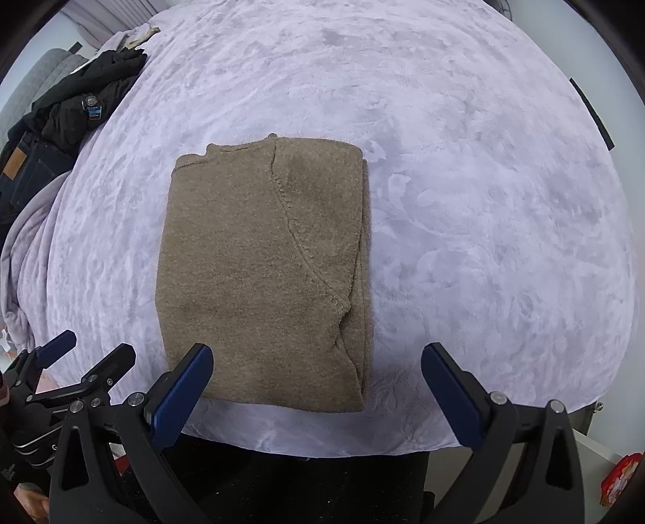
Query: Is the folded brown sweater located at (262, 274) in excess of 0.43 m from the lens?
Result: nope
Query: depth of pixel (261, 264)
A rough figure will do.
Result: 0.21 m
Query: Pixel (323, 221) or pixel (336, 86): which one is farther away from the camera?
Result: pixel (336, 86)
